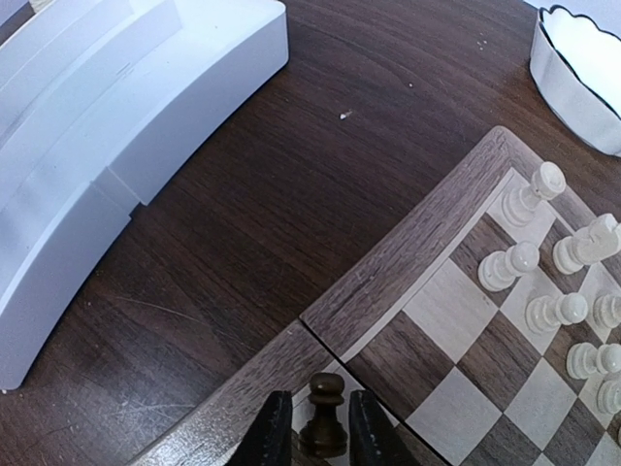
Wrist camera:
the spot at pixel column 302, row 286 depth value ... 146 mm
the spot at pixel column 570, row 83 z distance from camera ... 153 mm
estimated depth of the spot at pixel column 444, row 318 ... 115 mm
